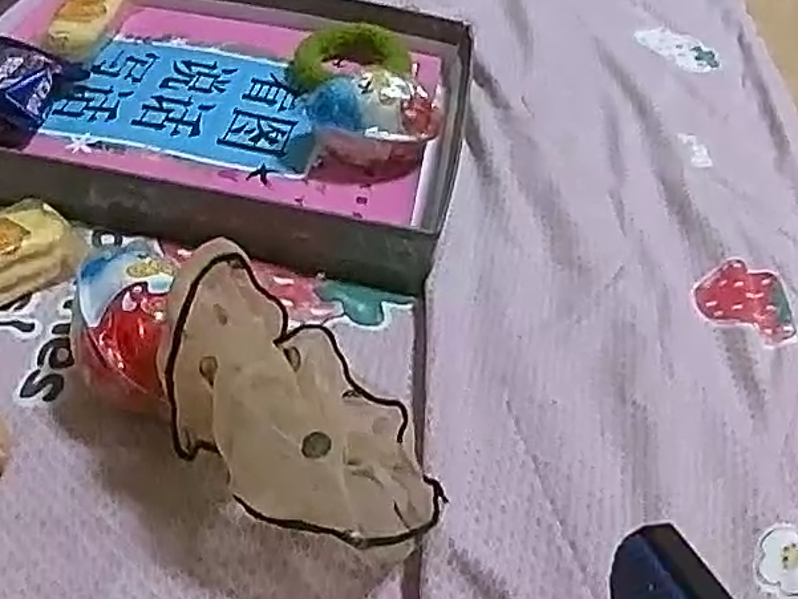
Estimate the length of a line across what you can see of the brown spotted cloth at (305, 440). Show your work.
Real span: about 10.1 cm
Endpoints: (166, 310), (415, 543)
Apparent span = sqrt((415 - 166)^2 + (543 - 310)^2) = 341 px
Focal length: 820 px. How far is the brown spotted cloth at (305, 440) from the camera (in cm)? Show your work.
Depth = focal length * real span / apparent span = 820 * 10.1 / 341 = 24.3 cm
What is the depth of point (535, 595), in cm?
25.0
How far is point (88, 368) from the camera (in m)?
0.277
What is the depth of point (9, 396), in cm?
30.2
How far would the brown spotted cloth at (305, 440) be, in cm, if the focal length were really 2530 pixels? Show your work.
Depth = focal length * real span / apparent span = 2530 * 10.1 / 341 = 74.9 cm
